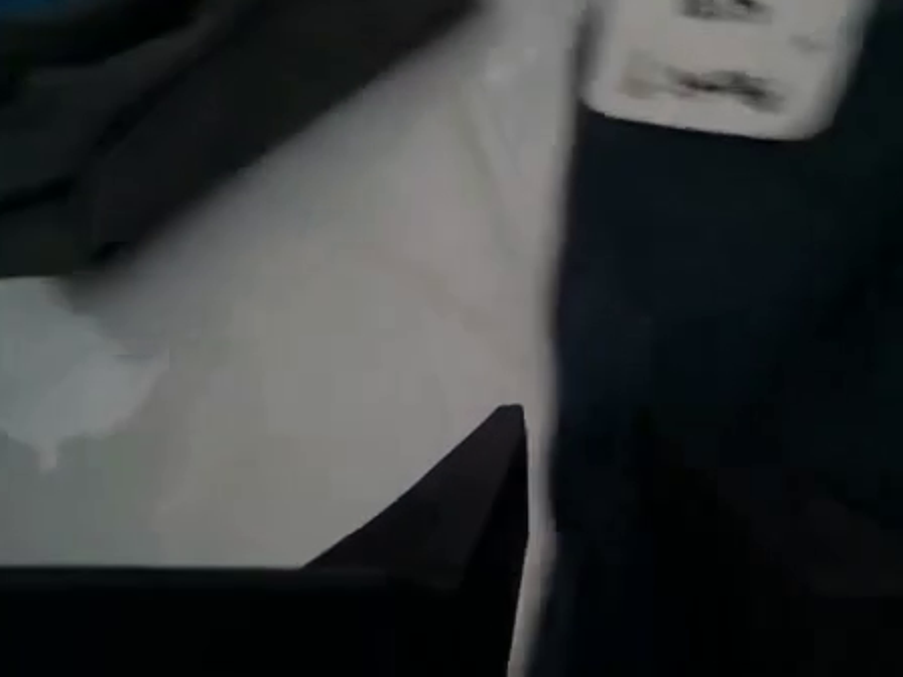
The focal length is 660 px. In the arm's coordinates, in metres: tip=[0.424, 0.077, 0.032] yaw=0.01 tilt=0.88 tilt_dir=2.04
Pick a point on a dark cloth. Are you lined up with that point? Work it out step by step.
Dark cloth: at (73, 113)
Where the gripper would land if it went straight down: (609, 439)
Offset right in the picture ≈ -0.172 m
Offset up in the picture ≈ 0.121 m
Picture right, in the arm's axes = (cos(yaw), sin(yaw)) = (cos(0.01), sin(0.01)) = (1.000, 0.010)
Picture up, in the arm's axes = (-sin(yaw), cos(yaw)) = (-0.010, 1.000)
Move = offset right * picture right + offset up * picture up = -0.172 * (1.000, 0.010) + 0.121 * (-0.010, 1.000) = (-0.173, 0.119) m
Goal = tip + move = (0.424, 0.077) + (-0.173, 0.119) = (0.251, 0.196) m
Distance to move = sqrt((-0.173)^2 + 0.119^2) = 0.210 m
Lined up (within 0.02 m)? 0.210 >= 0.02, so no
